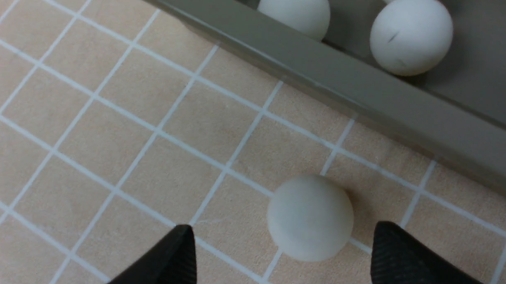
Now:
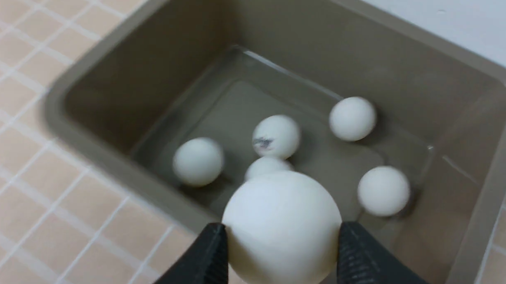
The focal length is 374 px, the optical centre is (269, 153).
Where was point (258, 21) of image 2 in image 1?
out of view
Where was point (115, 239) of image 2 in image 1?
[184, 135]
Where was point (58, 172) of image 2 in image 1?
[97, 50]
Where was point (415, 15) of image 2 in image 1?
out of view
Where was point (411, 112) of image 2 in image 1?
out of view
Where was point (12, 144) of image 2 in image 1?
[33, 18]
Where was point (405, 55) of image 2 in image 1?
out of view
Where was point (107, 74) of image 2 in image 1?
out of view
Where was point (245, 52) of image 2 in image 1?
out of view
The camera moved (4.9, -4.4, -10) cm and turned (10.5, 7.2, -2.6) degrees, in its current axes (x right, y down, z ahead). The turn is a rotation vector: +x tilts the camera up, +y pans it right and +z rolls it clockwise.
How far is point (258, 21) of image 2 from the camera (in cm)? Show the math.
Match in image 1: out of view, so can't triangulate
Estimated depth ~ 36.9 cm
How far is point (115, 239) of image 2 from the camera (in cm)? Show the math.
Match in image 1: (184, 135)
Lens distortion: small
Without the rotation = (184, 135) rotated by (-10.5, -7.2, 2.6) degrees = (131, 199)
Parallax in y = 199 - 239 = -40 px
Pixels from centre = 199 - 153 = 46 px
Depth = (focal length * move down - pixels from centre * move ahead) / parallax = (374 * (-4.4) - 46 * (-10)) / (-40) = (-1645.6 - (-460)) / (-40) = -1185.6 / (-40) = 29.6 cm
